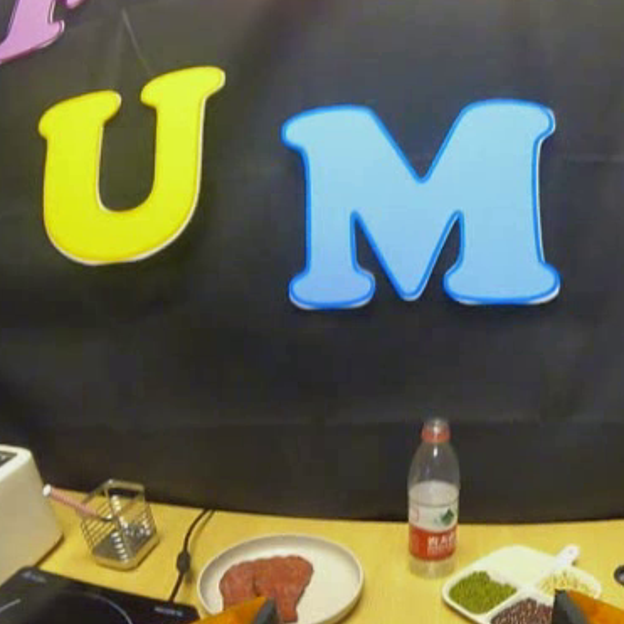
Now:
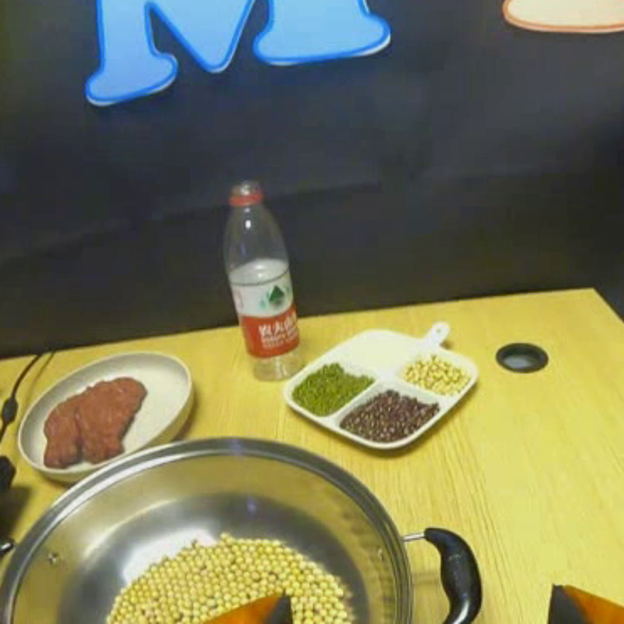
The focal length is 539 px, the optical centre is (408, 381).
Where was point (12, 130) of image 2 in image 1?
[213, 309]
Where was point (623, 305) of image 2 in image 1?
out of view
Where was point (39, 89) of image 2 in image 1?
[242, 266]
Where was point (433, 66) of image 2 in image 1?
[590, 316]
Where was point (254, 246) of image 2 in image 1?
[435, 472]
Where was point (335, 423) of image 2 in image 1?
[485, 620]
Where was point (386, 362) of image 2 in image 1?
[526, 574]
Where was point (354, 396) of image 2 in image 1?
[500, 600]
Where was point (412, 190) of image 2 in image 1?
[563, 426]
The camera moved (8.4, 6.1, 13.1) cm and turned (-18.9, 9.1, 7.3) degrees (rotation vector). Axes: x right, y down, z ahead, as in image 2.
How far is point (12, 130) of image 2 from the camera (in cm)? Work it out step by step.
Same point in image 1: (213, 309)
Lens distortion: too large to triangulate
Estimated depth ≈ 45.3 cm
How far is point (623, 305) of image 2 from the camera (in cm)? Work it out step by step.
Same point in image 1: out of view, so can't triangulate
Estimated depth ≈ 69.7 cm
